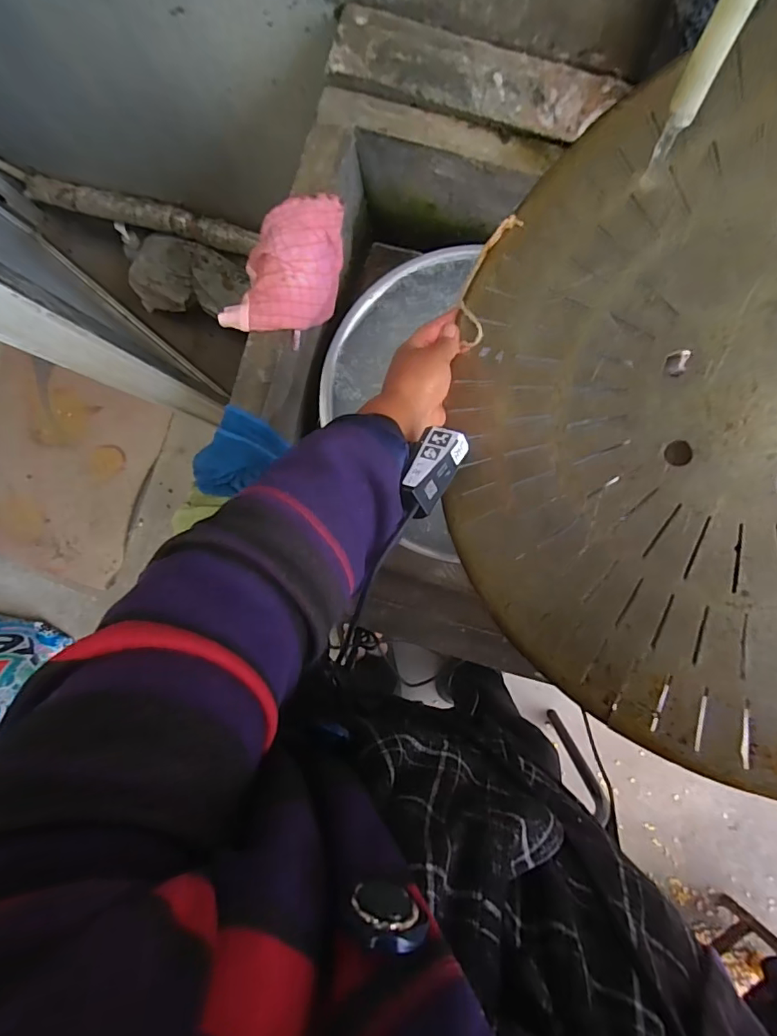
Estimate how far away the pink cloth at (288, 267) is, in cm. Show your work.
Edge pixels: (296, 197), (296, 339)
Actual span ≈ 15.2 cm
Span in the image = 339 - 197 = 142 px
Focal length ≈ 500 px
Distance = focal length · actual span / span in the image = 500 · 15.2 / 142 = 53.5 cm
